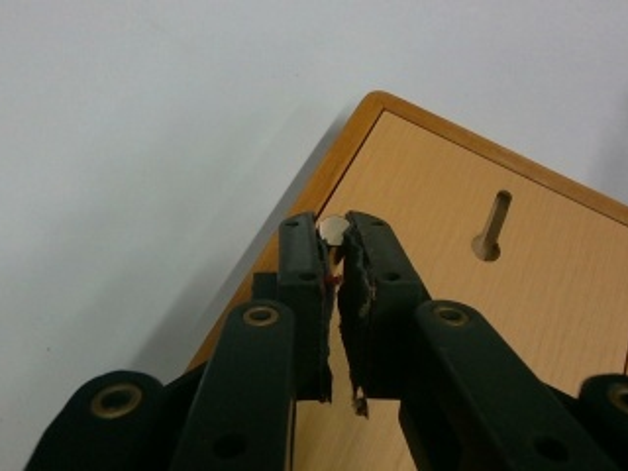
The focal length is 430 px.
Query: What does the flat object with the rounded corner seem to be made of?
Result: It seems to be made of wood.
Query: Depth estimate for the spot at pixel x=366, y=318, please. Use a full sentence.
Result: Relative to the camera, the spot at pixel x=366, y=318 sits at a depth of 3.1 in.
Query: The spot at pixel x=366, y=318 and the spot at x=332, y=228: distance? Use a full sentence.
Result: As the crow flies, the spot at pixel x=366, y=318 to the spot at x=332, y=228 is 1.2 in.
Query: The spot at x=332, y=228 and the spot at pixel x=24, y=161: which is further from the camera? Use a full sentence.
Result: Checking the spot at x=332, y=228 against the spot at pixel x=24, y=161, the farther from the camera turns out to be the spot at pixel x=24, y=161.
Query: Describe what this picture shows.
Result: A black robot gripper with worn fingertips holds a small pale-ended object above a wooden board that has a keyhole-shaped slot and a darker rim, resting on a plain whitish surface.
